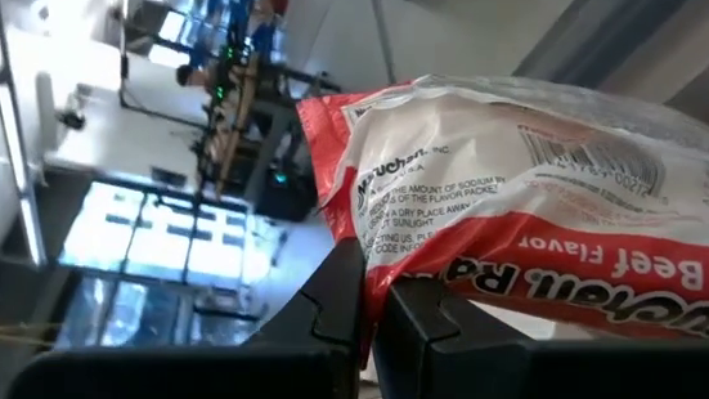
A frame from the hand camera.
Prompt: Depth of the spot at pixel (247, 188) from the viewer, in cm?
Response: 337.5cm

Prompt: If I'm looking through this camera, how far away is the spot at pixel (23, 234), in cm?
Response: 358.3cm

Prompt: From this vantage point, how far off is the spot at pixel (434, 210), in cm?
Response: 9.4cm

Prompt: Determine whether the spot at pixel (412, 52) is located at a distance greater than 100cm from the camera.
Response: yes

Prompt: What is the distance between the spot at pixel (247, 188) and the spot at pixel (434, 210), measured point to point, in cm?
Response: 340.1cm

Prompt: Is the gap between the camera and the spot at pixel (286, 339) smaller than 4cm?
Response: no

